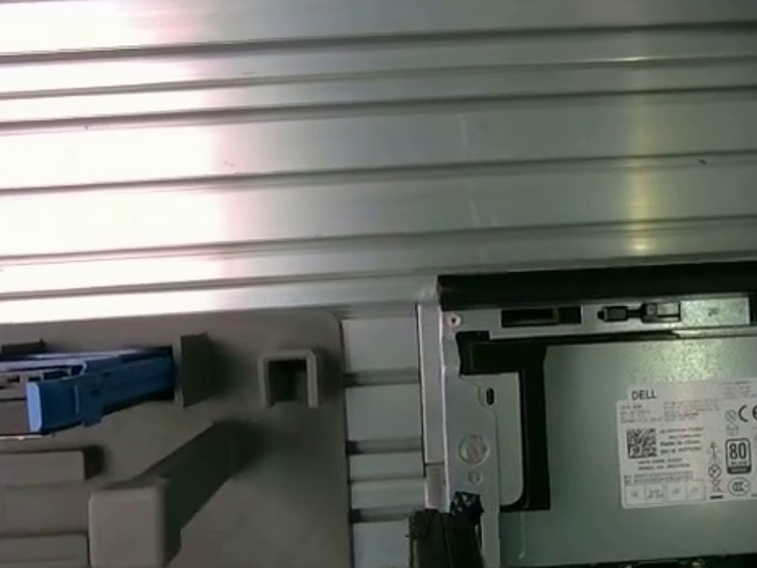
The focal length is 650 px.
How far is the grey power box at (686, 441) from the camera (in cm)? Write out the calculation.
Physical size ≈ 7.6 cm
Edges: (680, 338), (693, 556)
Size in pixels = sqrt((693 - 680)^2 + (556 - 338)^2) = 218 px
Distance = focal length * physical size / size in pixels = 650 * 7.6 / 218 = 22.7 cm
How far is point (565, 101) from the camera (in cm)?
38.3
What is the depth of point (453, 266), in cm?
37.9
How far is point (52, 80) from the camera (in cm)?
37.7
